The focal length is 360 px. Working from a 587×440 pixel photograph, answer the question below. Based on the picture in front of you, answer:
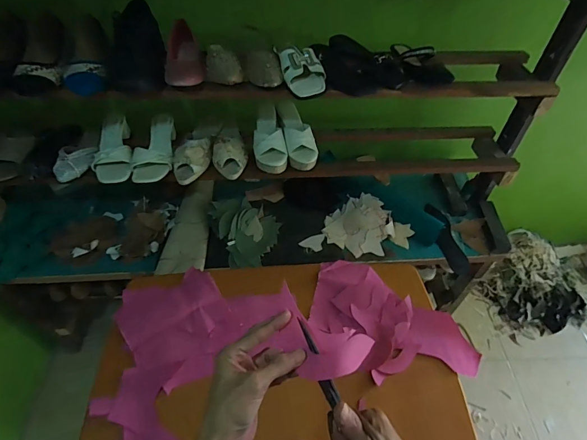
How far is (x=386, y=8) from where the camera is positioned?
1.108 m

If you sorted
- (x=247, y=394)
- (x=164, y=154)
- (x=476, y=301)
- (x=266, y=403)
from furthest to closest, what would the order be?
(x=476, y=301)
(x=164, y=154)
(x=266, y=403)
(x=247, y=394)

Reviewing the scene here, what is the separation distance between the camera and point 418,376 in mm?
759

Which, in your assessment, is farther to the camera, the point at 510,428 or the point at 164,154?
the point at 510,428

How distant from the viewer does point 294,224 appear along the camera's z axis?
3.653ft

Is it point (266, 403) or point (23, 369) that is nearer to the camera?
point (266, 403)

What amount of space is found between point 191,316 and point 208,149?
0.406 meters

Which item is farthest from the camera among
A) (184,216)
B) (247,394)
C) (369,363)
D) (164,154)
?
(184,216)

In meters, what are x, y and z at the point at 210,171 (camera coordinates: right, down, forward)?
(-0.209, -0.123, 0.919)

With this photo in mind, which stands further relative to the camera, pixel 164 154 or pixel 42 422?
pixel 42 422

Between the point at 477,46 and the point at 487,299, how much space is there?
1100mm

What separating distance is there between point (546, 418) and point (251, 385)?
4.884ft

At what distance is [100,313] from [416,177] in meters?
1.357

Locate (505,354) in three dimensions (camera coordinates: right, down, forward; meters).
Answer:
(0.872, 0.553, 1.466)

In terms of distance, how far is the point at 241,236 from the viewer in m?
1.042

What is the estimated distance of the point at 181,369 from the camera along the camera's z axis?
741 mm

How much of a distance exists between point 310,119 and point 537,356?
1.332 m

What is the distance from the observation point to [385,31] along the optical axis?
116.2 cm

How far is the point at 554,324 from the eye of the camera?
1.526 meters

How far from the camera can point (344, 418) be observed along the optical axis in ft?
1.175

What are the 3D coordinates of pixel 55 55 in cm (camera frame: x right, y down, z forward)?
(-47.5, -33.0, 73.3)

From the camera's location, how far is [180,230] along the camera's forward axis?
3.384ft

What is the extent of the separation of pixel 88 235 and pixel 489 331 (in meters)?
1.566
